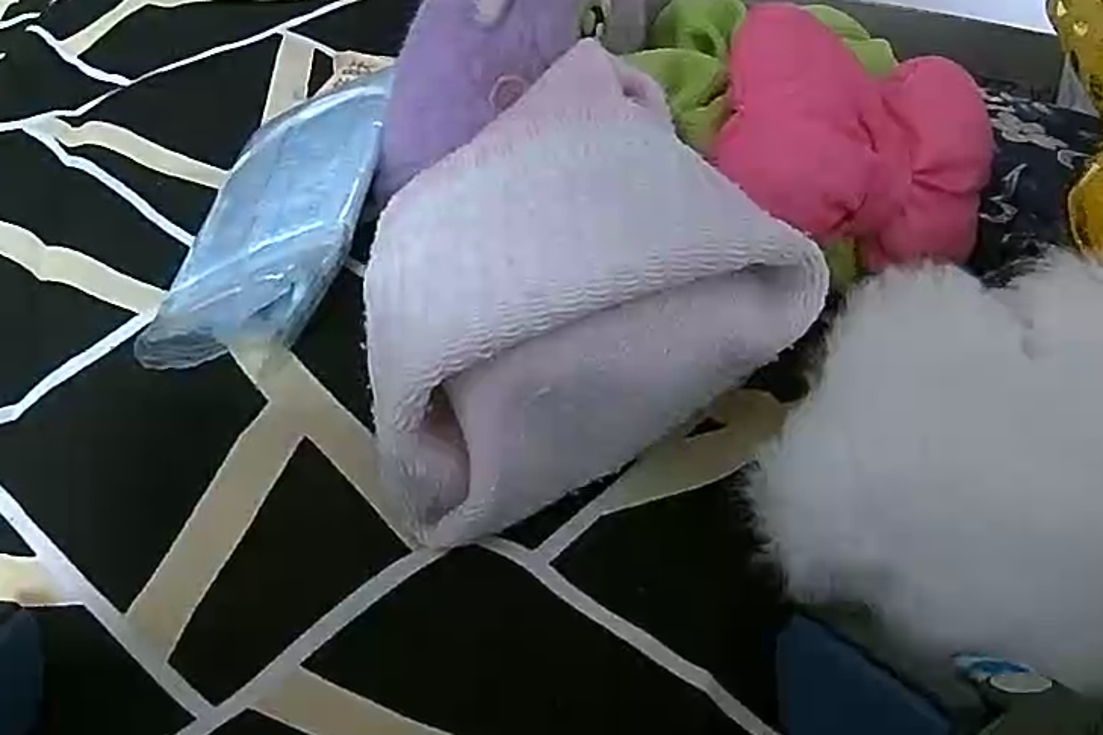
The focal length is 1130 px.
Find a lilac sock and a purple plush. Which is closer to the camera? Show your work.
Lilac sock: pixel (575, 301), depth ≈ 15.1 cm
Purple plush: pixel (515, 29), depth ≈ 19.4 cm
Comparison: 15.1 < 19.4
Closer to the camera: lilac sock
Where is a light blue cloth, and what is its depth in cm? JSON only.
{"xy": [273, 226], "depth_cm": 20.0}
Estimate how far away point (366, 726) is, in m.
0.14
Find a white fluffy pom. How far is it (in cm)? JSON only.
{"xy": [1014, 452], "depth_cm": 14.0}
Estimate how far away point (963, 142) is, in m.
0.19
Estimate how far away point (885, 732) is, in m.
0.11
